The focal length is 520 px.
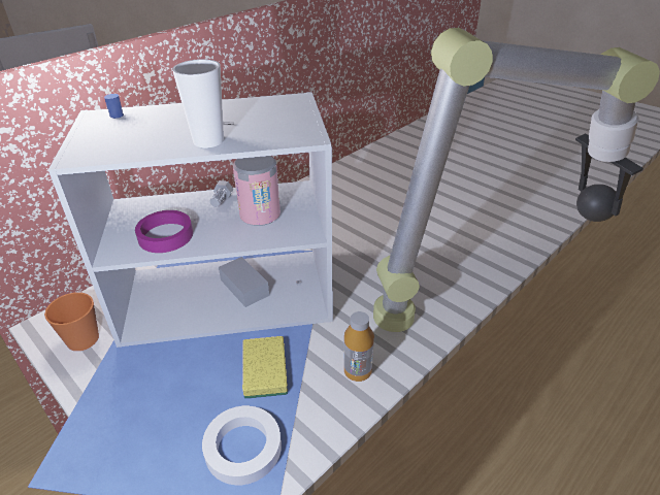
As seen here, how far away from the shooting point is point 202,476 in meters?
0.741

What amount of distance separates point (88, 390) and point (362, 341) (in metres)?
0.473

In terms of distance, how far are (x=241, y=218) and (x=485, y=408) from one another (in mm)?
1117

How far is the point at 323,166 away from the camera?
80.7cm

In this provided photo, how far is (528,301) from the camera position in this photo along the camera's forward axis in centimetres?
202.0

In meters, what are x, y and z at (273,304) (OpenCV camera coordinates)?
(-0.111, 0.113, 1.011)

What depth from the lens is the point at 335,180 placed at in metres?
1.408

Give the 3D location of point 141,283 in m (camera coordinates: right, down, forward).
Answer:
(-0.395, 0.074, 1.063)

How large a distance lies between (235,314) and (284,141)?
0.380 m

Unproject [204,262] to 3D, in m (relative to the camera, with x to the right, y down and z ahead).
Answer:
(-0.278, 0.033, 1.130)

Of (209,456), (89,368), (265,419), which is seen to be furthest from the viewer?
(89,368)

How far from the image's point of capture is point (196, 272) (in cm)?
108.9

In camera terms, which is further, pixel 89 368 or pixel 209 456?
pixel 89 368

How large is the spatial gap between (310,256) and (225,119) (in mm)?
394

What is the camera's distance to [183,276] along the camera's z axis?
1078 millimetres

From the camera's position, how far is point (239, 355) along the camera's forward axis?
921 mm

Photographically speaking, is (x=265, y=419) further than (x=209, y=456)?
Yes

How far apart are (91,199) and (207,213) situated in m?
0.199

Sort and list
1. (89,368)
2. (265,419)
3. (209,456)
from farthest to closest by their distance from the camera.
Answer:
1. (89,368)
2. (265,419)
3. (209,456)

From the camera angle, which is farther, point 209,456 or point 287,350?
point 287,350

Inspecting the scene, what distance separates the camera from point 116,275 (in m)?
0.947

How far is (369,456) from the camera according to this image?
150.9 centimetres

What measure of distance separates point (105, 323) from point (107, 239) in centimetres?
19.9
